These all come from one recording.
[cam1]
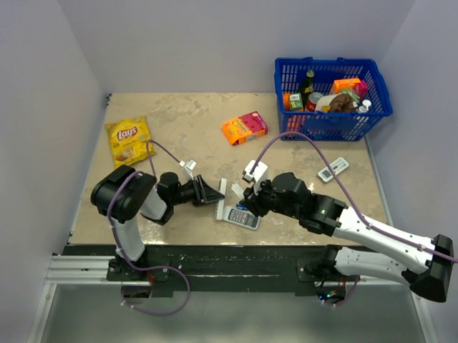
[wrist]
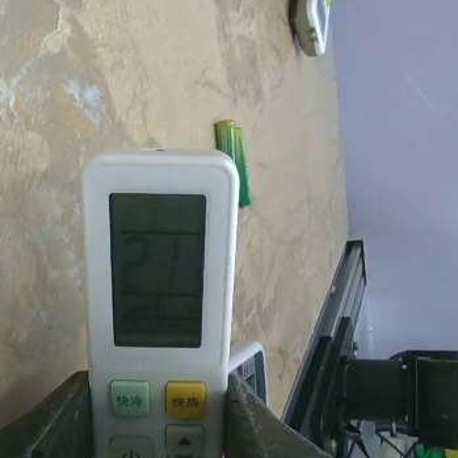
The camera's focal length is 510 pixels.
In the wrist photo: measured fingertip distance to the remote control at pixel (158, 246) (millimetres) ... 49
